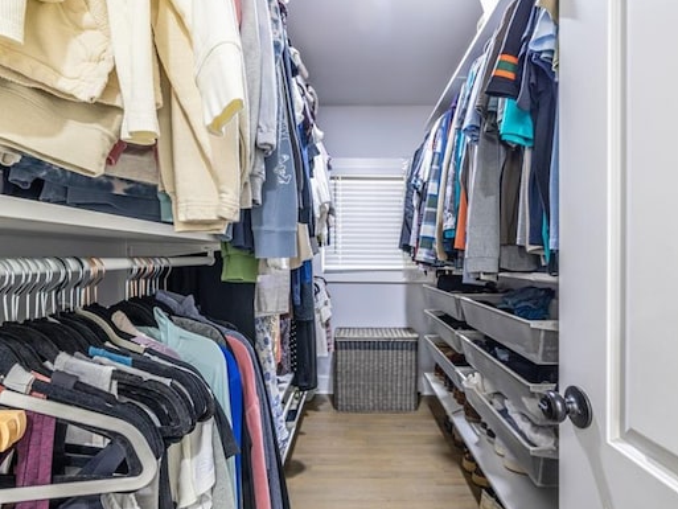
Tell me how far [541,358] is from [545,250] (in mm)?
256

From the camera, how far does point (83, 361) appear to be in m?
0.65

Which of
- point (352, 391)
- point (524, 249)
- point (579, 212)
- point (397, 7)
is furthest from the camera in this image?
point (352, 391)

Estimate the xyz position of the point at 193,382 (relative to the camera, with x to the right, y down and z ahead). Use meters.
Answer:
(-0.25, 0.22, 0.70)

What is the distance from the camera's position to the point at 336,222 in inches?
126

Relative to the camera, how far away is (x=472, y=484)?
187cm

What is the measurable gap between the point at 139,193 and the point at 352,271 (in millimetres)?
2463

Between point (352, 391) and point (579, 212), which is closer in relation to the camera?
point (579, 212)

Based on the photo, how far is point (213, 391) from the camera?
866mm

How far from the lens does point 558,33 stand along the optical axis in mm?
825

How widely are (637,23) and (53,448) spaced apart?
1.01m

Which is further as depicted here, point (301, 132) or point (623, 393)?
point (301, 132)

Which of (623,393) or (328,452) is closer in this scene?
(623,393)

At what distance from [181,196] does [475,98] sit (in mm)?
935

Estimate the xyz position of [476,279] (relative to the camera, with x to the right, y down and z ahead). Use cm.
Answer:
(48, 9, 138)

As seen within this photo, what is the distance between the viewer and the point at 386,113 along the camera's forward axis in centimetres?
321

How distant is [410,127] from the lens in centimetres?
321

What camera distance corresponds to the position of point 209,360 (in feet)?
2.94

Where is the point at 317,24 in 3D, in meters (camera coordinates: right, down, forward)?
(-0.11, -1.21, 2.09)

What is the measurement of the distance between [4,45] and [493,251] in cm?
110

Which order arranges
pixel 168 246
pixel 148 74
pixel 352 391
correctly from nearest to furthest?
1. pixel 148 74
2. pixel 168 246
3. pixel 352 391

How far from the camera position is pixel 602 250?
626 millimetres

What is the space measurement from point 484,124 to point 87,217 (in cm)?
104
